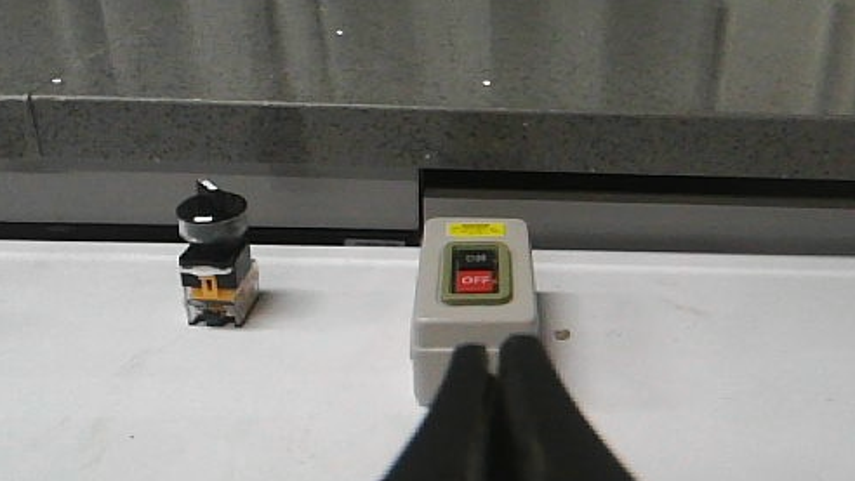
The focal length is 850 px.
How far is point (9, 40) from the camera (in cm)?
60.6
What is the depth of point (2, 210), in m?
0.540
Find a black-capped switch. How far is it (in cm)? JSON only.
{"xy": [219, 271], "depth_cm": 43.7}
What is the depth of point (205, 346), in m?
0.438
